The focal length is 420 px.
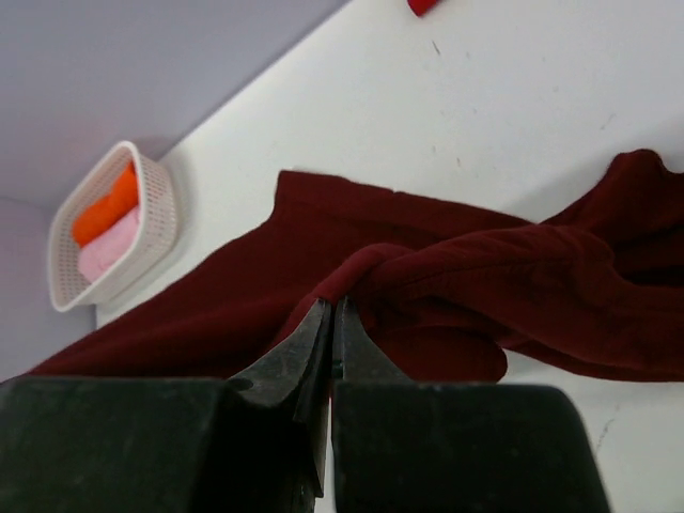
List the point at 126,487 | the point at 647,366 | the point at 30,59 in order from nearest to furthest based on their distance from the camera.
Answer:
1. the point at 126,487
2. the point at 647,366
3. the point at 30,59

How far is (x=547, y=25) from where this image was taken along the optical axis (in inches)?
17.74

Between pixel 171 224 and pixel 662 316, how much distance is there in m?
0.725

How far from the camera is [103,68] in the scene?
636mm

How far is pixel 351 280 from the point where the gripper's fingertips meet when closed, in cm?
1.6

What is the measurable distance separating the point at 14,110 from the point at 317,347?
0.820m

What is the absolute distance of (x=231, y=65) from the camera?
27.25 inches

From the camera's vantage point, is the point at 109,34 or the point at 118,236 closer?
the point at 109,34

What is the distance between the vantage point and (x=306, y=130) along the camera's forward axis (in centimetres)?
63.1

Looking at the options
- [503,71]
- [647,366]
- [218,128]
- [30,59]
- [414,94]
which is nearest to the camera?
[647,366]

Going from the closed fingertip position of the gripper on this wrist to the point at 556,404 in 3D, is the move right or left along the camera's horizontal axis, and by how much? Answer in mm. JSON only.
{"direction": "right", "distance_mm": 21}

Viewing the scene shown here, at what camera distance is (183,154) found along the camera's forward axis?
0.805m

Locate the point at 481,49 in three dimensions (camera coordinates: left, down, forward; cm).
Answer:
(-15.3, -24.0, 48.9)

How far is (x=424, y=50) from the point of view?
53.4 cm

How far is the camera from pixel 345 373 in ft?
0.266

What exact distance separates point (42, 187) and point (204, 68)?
0.463 m

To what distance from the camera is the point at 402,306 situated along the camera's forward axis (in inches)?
7.63

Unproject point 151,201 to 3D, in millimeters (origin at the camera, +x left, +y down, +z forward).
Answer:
(345, -91, 723)

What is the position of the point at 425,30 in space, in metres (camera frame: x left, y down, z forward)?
(-0.097, -0.288, 0.537)

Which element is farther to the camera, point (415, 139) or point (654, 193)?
point (415, 139)

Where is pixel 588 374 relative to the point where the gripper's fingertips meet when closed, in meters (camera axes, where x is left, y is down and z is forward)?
(-0.220, 0.090, 0.226)

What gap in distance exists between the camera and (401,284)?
18.8cm

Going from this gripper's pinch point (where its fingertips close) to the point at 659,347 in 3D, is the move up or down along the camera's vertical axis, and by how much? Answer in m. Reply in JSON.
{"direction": "down", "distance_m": 0.051}

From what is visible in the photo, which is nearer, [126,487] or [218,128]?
[126,487]

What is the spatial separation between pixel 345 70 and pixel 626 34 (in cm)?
34.5

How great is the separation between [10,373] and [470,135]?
0.882 meters

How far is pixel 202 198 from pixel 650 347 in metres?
0.680
